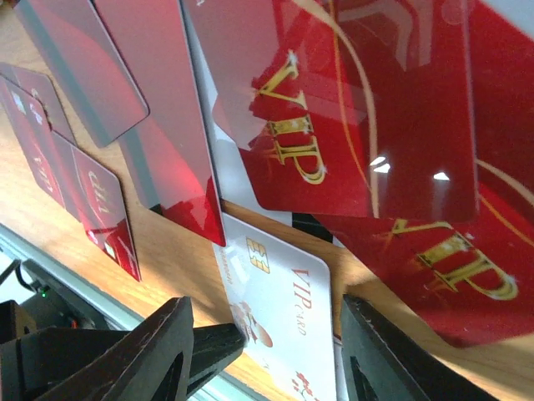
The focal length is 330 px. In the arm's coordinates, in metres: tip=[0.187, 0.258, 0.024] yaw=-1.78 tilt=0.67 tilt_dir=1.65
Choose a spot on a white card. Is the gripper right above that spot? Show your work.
White card: pixel (277, 284)
Going straight down, the gripper lands at: (294, 283)
Offset right in the image ≈ -0.006 m
Offset up in the image ≈ -0.004 m
Image right, in the arm's axes = (cos(yaw), sin(yaw)) = (cos(-1.78), sin(-1.78)) = (-0.208, -0.978)
Image up, in the arm's axes = (-sin(yaw), cos(yaw)) = (0.978, -0.208)
Move = offset right * image right + offset up * image up = -0.006 * (-0.208, -0.978) + (-0.004) * (0.978, -0.208) = (-0.003, 0.007) m
Goal = tip + move = (0.187, 0.258) + (-0.003, 0.007) = (0.184, 0.265) m
Distance to move = sqrt((-0.003)^2 + 0.007^2) = 0.008 m
Lined up (within 0.02 m)? 0.008 < 0.02, so yes
